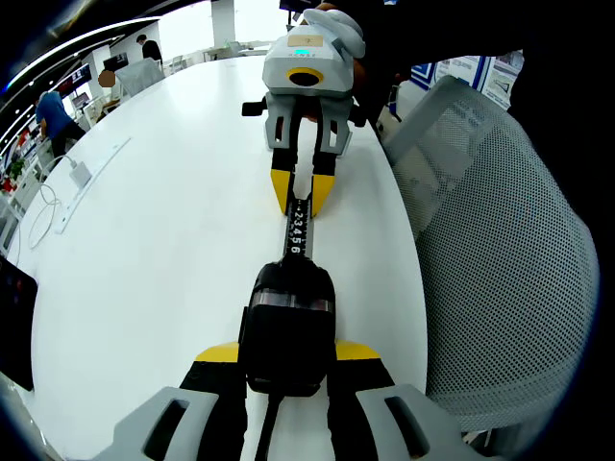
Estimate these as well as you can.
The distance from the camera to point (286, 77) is 5.0 inches.
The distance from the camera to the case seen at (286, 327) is 3.2 inches.
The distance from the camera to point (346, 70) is 4.3 inches.
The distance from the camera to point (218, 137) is 12.3 inches.
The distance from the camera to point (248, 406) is 4.9 inches.
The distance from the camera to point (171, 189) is 9.5 inches.
